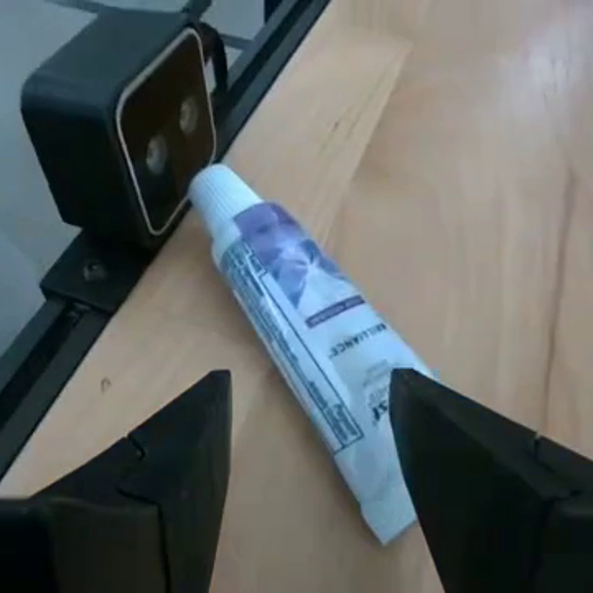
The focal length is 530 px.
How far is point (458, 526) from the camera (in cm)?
7.8
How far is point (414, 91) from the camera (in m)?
0.208
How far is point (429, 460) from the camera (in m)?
0.087
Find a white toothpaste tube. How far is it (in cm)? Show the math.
Location: (338, 351)
Edges: (277, 366), (374, 310)
Size in pixels = sqrt((374 - 277)^2 + (366 - 310)^2) = 112 px
Real size: about 2.8 cm
Depth = focal length * real size / size in pixels = 530 * 2.8 / 112 = 13.2 cm
